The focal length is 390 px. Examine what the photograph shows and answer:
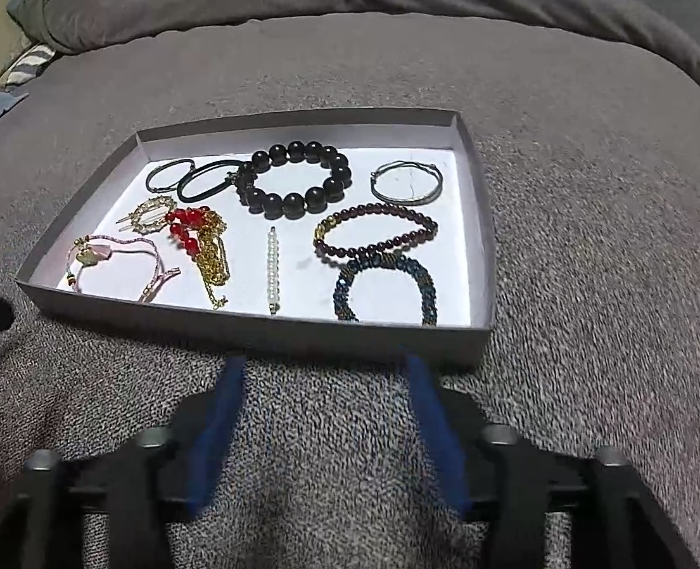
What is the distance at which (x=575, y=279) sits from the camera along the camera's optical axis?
20.0 centimetres

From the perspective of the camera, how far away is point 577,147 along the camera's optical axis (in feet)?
0.933

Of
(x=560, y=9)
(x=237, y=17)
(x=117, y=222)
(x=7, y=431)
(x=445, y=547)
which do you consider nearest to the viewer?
(x=445, y=547)

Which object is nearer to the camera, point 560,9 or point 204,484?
point 204,484

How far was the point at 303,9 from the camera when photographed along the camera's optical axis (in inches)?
24.04

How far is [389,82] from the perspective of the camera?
1.259 feet

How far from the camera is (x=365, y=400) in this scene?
0.175 metres

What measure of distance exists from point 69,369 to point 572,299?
29.8 cm

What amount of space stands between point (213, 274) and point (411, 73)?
0.327 metres

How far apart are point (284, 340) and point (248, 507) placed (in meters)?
0.083

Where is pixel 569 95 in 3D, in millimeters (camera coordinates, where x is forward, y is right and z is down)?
(347, 248, -204)

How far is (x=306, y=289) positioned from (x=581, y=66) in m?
0.496

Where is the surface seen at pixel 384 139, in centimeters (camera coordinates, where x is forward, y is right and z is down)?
(29.3, 2.9, -11.4)

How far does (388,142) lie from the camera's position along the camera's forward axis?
294 mm

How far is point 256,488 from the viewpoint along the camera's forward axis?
0.517 ft

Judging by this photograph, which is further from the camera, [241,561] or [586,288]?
[586,288]

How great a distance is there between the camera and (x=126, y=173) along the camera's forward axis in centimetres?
30.7

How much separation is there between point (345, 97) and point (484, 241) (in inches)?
9.80

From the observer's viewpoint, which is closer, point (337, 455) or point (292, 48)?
point (337, 455)

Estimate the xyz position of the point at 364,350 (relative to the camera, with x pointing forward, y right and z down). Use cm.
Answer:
(17.5, 0.7, 3.0)

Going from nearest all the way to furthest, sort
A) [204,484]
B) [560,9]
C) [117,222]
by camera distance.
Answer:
[204,484] → [117,222] → [560,9]

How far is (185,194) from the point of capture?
0.292 m

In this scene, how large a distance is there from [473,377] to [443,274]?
6.4cm
